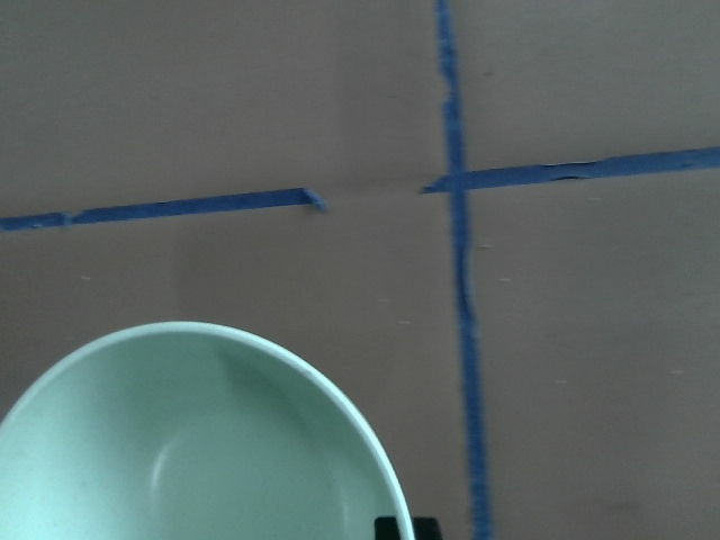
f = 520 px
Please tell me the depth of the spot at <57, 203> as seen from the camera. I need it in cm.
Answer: I'd say 36.6 centimetres.
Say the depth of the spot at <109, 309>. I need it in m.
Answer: It's about 0.350 metres away.
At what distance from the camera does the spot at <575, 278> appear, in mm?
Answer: It's 269 millimetres away.
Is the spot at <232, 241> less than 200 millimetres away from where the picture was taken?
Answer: No
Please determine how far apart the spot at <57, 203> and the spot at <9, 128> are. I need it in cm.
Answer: Roughly 7.4 centimetres in a straight line.
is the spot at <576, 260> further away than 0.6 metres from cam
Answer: No
